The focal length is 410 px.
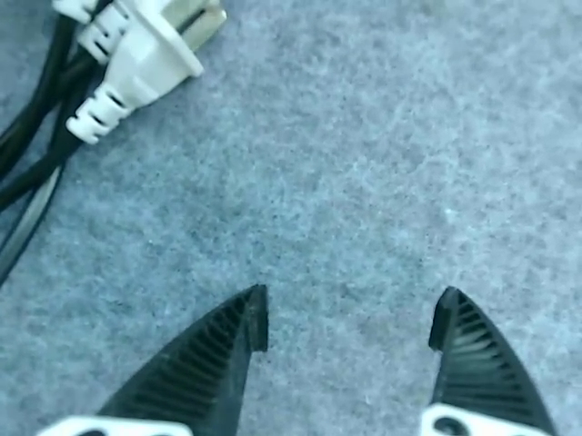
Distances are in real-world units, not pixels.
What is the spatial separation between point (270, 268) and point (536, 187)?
8.6 cm

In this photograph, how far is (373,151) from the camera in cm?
12.3

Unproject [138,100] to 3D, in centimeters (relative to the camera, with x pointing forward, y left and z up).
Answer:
(10.7, 4.2, 3.1)

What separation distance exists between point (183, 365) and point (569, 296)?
4.61 inches

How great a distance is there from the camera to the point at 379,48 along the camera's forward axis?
0.124 metres

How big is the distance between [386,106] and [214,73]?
0.052m

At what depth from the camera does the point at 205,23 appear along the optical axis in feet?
0.383

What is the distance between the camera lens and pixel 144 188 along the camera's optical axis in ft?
0.390

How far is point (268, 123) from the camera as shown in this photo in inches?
4.78

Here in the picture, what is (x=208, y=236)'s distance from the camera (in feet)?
0.394

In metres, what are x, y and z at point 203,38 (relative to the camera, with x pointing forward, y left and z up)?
(0.119, 0.028, 0.052)

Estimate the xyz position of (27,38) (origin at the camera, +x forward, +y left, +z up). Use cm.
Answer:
(11.6, 7.7, 5.1)

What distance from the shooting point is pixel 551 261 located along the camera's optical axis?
0.128 m

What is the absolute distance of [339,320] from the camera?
12.3 cm

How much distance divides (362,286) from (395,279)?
1.0cm

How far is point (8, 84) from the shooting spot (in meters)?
0.116

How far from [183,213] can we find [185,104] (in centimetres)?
3.2
